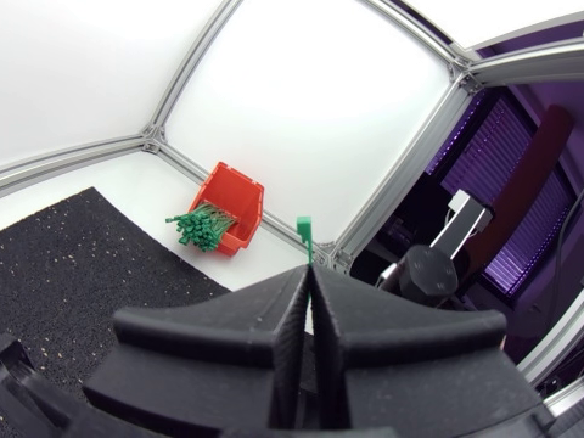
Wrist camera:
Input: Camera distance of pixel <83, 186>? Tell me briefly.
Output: Maybe 0.464 metres.
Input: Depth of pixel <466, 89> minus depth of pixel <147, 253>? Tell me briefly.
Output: It's 0.192 metres farther away.
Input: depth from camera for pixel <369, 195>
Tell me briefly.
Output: The depth is 0.831 metres.
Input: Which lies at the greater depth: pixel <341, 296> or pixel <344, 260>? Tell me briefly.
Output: Pixel <344, 260>, I'd say.
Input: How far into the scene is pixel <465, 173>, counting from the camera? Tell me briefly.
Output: Approximately 2.386 metres.
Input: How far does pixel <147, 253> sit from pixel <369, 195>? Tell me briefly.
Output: Estimated: 0.645 metres.
